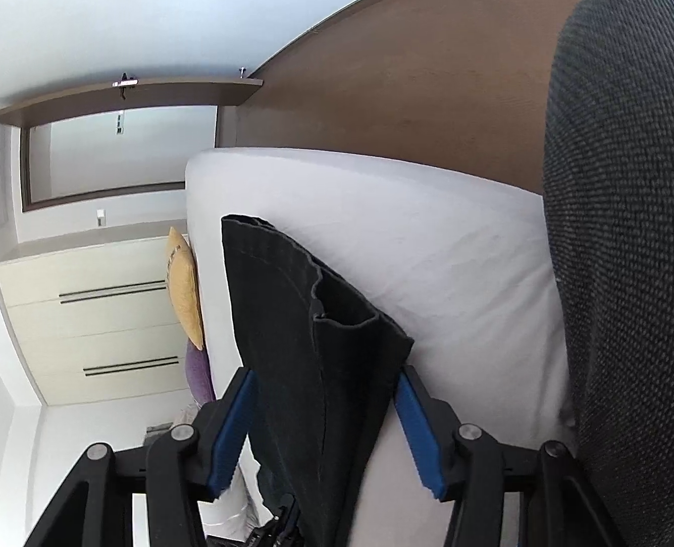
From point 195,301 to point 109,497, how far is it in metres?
1.235

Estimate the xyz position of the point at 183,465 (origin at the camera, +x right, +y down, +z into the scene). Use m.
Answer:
(-0.038, 0.047, 0.060)

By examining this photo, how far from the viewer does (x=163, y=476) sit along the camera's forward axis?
5.3 centimetres

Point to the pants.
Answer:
(302, 345)

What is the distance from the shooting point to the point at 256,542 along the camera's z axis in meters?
0.192

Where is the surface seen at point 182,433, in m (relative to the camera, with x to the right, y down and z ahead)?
(-0.043, 0.044, 0.070)

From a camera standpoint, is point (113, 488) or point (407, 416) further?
point (407, 416)

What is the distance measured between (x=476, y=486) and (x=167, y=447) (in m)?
0.077

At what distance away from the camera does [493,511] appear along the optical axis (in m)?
0.045

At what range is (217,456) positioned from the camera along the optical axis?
0.219 feet

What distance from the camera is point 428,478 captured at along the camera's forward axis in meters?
0.068

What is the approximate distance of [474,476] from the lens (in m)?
0.056

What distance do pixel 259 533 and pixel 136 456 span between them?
0.234m

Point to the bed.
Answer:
(422,244)

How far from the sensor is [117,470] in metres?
0.054

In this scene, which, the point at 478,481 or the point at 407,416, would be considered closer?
the point at 478,481

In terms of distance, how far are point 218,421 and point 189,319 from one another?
4.111 ft

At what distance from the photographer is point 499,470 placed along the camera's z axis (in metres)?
0.056
